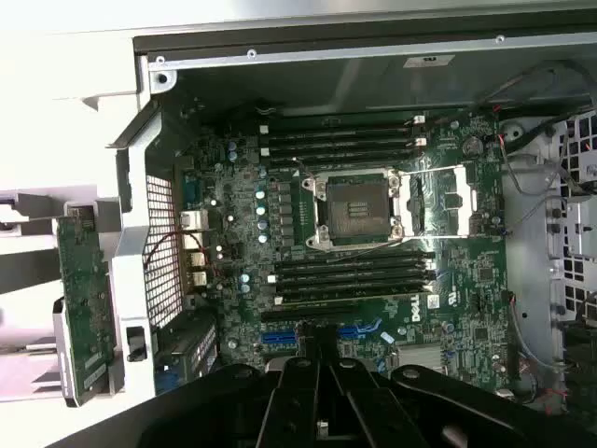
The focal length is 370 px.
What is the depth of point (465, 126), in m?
0.35
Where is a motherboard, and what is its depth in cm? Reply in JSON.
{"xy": [355, 224], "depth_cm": 35.1}
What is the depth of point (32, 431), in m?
0.37
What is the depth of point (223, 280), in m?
0.35
